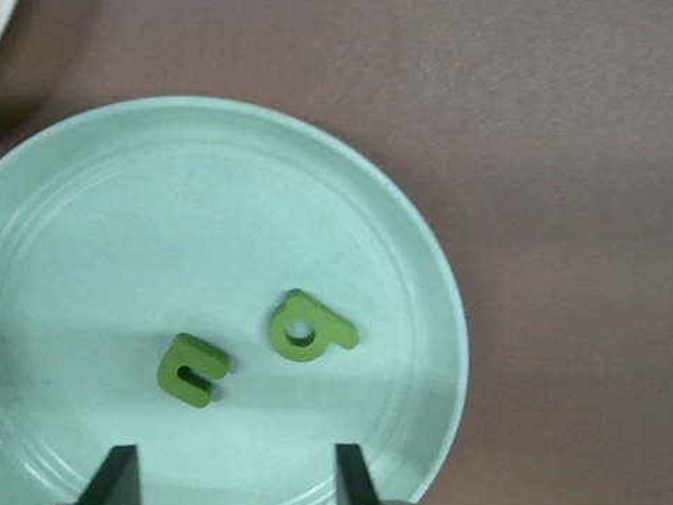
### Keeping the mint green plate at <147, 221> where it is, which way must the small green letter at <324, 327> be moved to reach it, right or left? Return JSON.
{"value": "left"}

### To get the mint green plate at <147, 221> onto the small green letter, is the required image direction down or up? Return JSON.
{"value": "down"}

